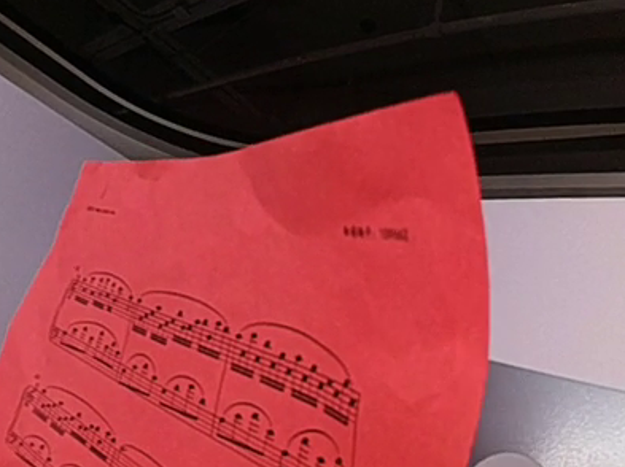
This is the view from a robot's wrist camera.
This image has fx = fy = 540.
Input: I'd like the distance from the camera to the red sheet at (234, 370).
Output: 134 millimeters
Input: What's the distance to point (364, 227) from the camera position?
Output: 111 millimeters
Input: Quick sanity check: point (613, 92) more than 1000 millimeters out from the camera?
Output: Yes
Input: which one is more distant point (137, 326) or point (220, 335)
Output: Point (137, 326)
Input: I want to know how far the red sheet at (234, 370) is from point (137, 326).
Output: 46 millimeters
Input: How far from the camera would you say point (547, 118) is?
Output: 2251 millimeters
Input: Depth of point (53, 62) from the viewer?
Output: 2731 millimeters
